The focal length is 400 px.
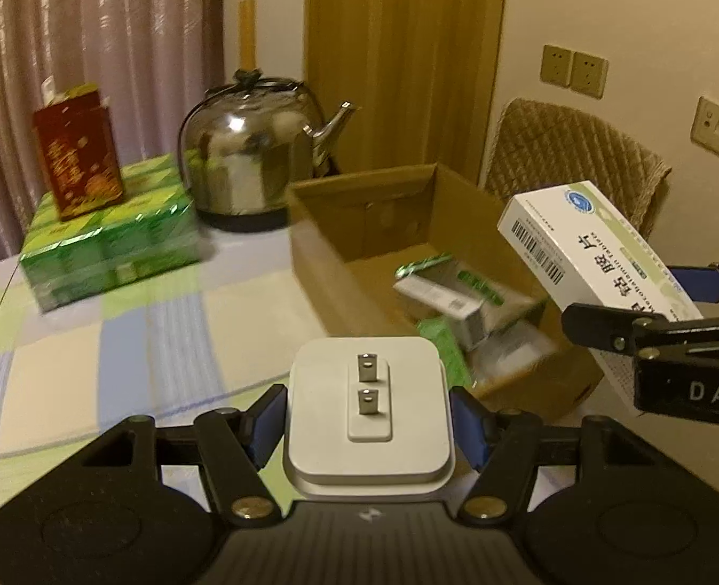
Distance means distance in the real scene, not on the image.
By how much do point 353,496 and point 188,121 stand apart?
62.5cm

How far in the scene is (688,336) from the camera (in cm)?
9.7

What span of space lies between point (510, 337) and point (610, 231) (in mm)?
196

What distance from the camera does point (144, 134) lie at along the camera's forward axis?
1234mm

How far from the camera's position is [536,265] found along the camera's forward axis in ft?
0.586

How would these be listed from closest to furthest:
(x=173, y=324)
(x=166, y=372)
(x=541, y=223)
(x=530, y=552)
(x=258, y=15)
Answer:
(x=530, y=552) → (x=541, y=223) → (x=166, y=372) → (x=173, y=324) → (x=258, y=15)

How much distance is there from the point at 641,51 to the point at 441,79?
0.451 m

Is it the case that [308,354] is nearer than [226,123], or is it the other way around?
[308,354]

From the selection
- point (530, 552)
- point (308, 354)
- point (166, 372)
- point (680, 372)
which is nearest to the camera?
point (530, 552)

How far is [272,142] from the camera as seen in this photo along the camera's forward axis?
562mm

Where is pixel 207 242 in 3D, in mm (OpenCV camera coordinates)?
(-234, -78, 581)

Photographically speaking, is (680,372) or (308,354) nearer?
(680,372)

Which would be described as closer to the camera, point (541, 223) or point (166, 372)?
point (541, 223)

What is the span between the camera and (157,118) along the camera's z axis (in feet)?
4.048

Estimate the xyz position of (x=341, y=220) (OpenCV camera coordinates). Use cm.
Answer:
(-2.2, -9.1, 49.8)

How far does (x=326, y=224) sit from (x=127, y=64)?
1.185 meters

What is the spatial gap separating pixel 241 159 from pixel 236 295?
0.215m

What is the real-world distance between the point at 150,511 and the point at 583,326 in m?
0.166

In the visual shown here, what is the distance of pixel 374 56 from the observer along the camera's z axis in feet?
2.262

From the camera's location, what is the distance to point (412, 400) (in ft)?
0.431

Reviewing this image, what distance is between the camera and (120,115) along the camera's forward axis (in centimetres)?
114.9

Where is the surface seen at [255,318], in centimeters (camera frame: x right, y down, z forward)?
(-12.2, 3.0, 45.6)

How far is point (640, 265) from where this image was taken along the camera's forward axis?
16.5 cm
